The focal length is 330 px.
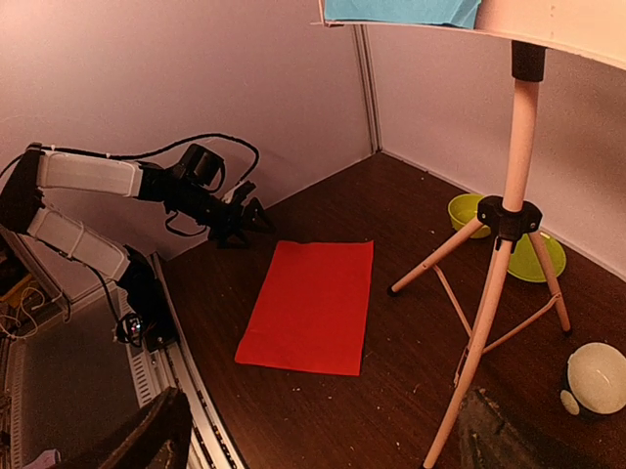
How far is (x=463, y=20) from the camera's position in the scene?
0.487ft

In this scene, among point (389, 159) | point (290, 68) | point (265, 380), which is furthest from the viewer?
point (389, 159)

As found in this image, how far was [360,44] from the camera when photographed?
0.821 meters

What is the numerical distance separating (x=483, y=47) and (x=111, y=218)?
35.99 inches

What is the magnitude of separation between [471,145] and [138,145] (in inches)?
30.31

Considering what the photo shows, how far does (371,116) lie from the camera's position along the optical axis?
0.958 metres

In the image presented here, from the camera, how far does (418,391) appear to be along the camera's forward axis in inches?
16.64

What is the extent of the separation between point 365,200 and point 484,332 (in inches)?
22.01

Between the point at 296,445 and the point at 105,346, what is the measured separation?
18.04 inches

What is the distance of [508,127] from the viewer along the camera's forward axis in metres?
0.600

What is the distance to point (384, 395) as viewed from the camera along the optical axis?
16.91 inches

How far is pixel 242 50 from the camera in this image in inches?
26.79

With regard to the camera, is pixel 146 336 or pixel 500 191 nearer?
pixel 146 336

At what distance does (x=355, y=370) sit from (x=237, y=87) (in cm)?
65.4

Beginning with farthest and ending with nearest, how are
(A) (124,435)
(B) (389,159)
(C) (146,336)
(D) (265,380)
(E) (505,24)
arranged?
(B) (389,159)
(C) (146,336)
(D) (265,380)
(E) (505,24)
(A) (124,435)

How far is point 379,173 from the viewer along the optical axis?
35.02 inches

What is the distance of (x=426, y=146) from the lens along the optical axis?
844mm

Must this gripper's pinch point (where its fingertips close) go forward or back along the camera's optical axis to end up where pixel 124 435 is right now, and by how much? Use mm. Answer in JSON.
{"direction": "back", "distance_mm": 31}

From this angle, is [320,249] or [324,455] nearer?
[324,455]

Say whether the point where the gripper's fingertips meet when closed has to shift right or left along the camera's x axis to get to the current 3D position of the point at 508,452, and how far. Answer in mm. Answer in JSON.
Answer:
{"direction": "right", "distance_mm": 44}

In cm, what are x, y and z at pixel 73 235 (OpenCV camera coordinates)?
(-39.5, 0.7, 43.8)

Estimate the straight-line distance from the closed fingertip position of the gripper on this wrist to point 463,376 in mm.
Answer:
255

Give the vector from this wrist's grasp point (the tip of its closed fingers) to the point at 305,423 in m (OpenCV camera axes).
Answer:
(-0.019, 0.216, 0.323)

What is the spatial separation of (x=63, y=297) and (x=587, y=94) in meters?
1.222

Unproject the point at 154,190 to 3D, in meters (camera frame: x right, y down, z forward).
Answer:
(-0.274, -0.070, 0.507)

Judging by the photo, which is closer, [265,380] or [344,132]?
[265,380]

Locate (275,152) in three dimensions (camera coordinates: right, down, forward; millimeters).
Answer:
(-112, -208, 855)
